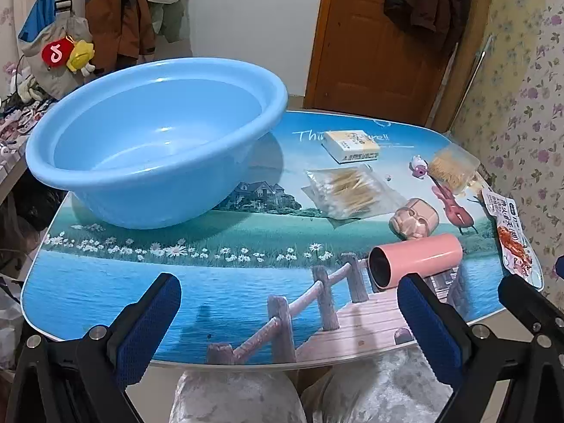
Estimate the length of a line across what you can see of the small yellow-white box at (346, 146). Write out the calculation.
Real size ~ 7.2 cm
Edge pixels: (324, 147), (379, 146)
Size in pixels = sqrt((379 - 324)**2 + (147 - 146)**2) = 55 px
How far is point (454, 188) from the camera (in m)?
0.312
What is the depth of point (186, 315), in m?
0.166
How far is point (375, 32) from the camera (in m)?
1.289
